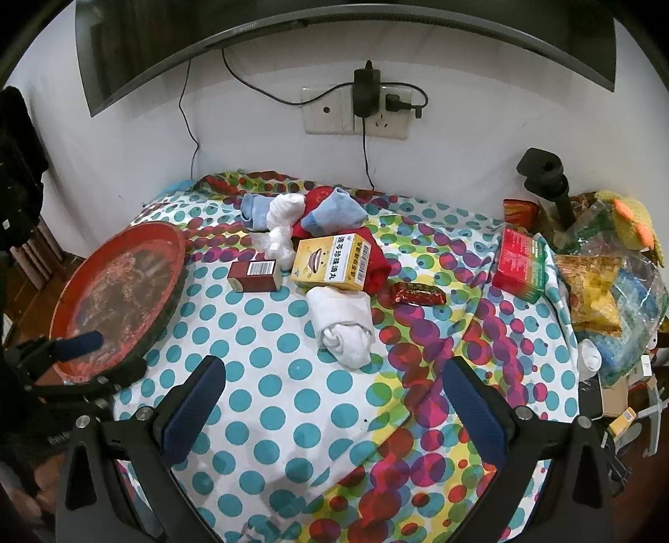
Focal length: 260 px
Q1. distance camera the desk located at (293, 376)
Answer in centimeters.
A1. 24.1

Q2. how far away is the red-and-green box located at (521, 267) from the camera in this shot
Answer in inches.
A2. 10.8

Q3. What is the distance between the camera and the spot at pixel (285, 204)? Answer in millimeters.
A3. 339

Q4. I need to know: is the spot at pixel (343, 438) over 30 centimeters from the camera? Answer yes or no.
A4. no

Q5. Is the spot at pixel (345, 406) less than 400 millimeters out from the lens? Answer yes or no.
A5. yes

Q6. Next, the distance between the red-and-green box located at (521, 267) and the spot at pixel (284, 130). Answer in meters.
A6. 0.433

